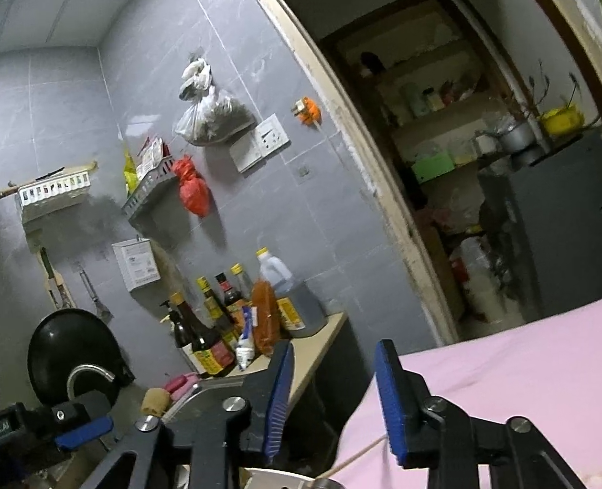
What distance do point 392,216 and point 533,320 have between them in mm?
1046

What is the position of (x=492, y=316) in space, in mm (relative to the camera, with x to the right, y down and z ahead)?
(1093, 394, 1387)

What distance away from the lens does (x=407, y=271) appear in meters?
0.67

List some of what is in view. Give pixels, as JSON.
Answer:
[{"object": "chopstick", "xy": [359, 454]}]

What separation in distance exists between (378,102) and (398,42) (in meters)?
0.49

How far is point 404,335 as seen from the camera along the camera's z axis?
0.72 m

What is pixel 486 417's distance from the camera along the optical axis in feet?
0.76

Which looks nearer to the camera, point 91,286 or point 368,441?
point 368,441

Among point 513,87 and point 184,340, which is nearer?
point 184,340

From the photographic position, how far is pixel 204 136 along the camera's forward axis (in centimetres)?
69.8

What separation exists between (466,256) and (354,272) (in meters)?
1.00

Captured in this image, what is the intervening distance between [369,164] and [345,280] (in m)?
0.30

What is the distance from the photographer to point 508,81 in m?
1.23

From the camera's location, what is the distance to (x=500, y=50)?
1123 mm

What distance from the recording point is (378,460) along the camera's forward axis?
0.26 meters

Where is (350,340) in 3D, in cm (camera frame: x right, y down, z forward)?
(13.8, 27.2, 79.3)

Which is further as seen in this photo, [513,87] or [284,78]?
[513,87]

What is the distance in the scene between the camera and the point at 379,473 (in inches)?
9.50
